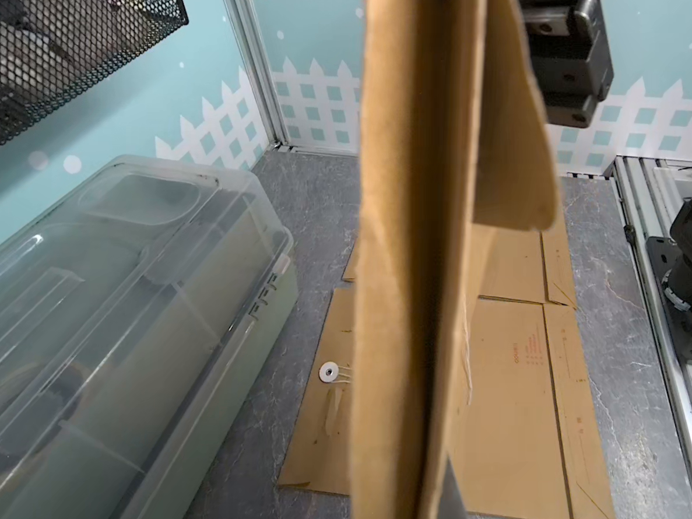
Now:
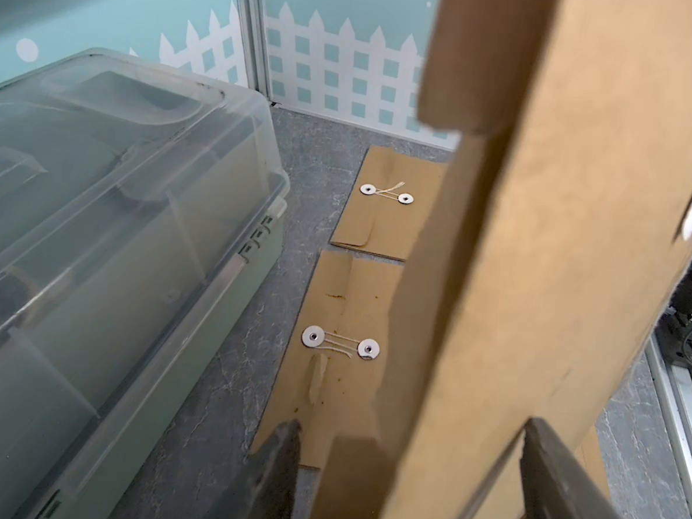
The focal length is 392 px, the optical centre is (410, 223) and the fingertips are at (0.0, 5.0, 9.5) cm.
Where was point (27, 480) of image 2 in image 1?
out of view
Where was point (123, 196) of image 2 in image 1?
[150, 283]
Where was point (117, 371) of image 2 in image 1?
[154, 432]
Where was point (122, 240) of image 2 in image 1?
[145, 327]
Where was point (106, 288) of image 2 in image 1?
[135, 370]
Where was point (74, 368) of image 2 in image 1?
[118, 438]
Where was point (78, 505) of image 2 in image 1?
out of view
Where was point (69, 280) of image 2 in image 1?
[109, 364]
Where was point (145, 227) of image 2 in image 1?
[161, 313]
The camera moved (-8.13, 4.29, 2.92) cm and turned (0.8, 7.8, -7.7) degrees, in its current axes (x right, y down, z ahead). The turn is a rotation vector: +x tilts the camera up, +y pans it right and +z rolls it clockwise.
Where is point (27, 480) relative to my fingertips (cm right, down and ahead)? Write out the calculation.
Same point in image 1: out of view, so can't triangulate
Estimated depth ≈ 21.4 cm
Right of the camera ≈ -21.0 cm
Down from the camera ≈ 13.2 cm
From the fingertips = (right, down, depth) − fingertips = (-21.0, 13.2, 21.4) − (0.0, 5.0, 9.5) = (-21.0, 8.2, 11.9) cm
Between the fingers? no
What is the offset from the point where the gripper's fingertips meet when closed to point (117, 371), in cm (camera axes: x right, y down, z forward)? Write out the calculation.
Same point in image 1: (154, 432)
Lens distortion: small
With the camera's turn undone = (154, 432) rotated by (-0.8, -7.8, 7.7) degrees = (37, 419)
Disparity in x = 37 − 117 = -80 px
Pixels from centre = 37 − 410 = -373 px
Depth = (focal length × move right − pixels from centre × move ahead) ÷ disparity = (392 × (-8.13) − (-373) × 2.92) ÷ (-80) = (-3186.96 − (-1089.16)) ÷ (-80) = -2097.8 ÷ (-80) = 26.2 cm
Right of the camera ≈ -19.7 cm
Down from the camera ≈ 9.3 cm
From the fingertips = (right, down, depth) − fingertips = (-19.7, 9.3, 26.2) − (0.0, 5.0, 9.5) = (-19.7, 4.3, 16.7) cm
Between the fingers? no
